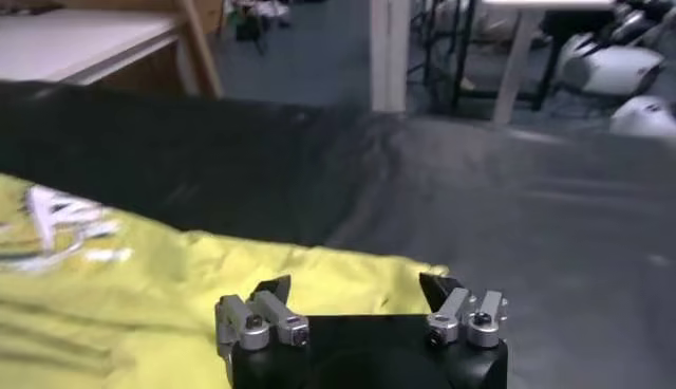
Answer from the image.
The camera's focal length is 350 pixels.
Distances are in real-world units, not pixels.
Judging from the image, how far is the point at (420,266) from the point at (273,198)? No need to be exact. 19 centimeters
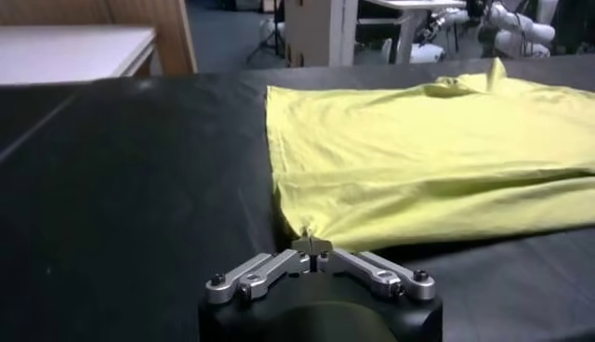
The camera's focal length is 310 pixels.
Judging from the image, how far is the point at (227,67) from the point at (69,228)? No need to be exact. 306 centimeters
